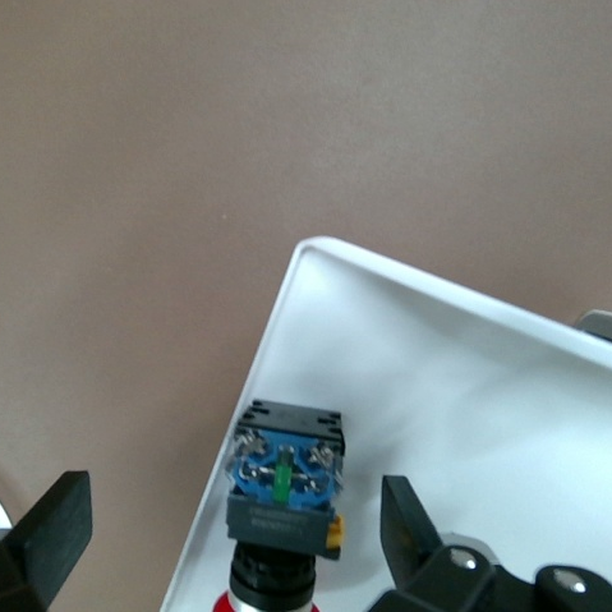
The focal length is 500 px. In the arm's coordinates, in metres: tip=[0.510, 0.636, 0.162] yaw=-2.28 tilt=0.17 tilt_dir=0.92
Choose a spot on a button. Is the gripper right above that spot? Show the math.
Button: at (283, 504)
Going straight down, the gripper lands at: (240, 487)
Error right in the image: about 0.016 m
Error up in the image: about 0.000 m
Image right, in the arm's axes = (cos(yaw), sin(yaw)) = (cos(-2.28), sin(-2.28)) = (-0.651, -0.759)
Image up, in the arm's axes = (-sin(yaw), cos(yaw)) = (0.759, -0.651)
Move = error right * image right + error up * image up = 0.016 * (-0.651, -0.759) + 0.000 * (0.759, -0.651) = (-0.010, -0.012) m
Goal = tip + move = (0.510, 0.636) + (-0.010, -0.012) = (0.500, 0.624) m
Distance to move = sqrt((-0.010)^2 + (-0.012)^2) = 0.016 m
Lined up (within 0.02 m)? 0.016 < 0.02, so yes
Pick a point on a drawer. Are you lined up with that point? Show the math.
Drawer: at (474, 369)
Going straight down, the gripper lands at: (240, 487)
Error right in the image: about 0.079 m
Error up in the image: about 0.036 m
Image right, in the arm's axes = (cos(yaw), sin(yaw)) = (cos(-2.28), sin(-2.28)) = (-0.651, -0.759)
Image up, in the arm's axes = (-sin(yaw), cos(yaw)) = (0.759, -0.651)
Move = error right * image right + error up * image up = 0.079 * (-0.651, -0.759) + 0.036 * (0.759, -0.651) = (-0.024, -0.083) m
Goal = tip + move = (0.510, 0.636) + (-0.024, -0.083) = (0.486, 0.553) m
Distance to move = sqrt((-0.024)^2 + (-0.083)^2) = 0.086 m
Lined up (within 0.02 m)? 0.086 >= 0.02, so no
